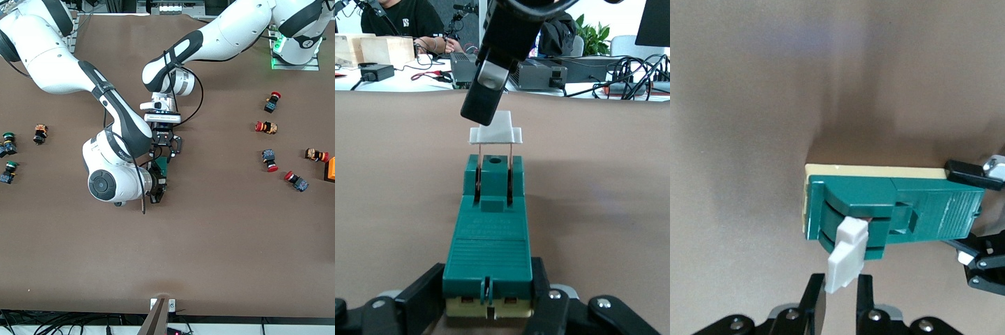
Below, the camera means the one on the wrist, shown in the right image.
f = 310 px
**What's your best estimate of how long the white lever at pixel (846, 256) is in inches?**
1.4

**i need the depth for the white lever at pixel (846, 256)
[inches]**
5.9

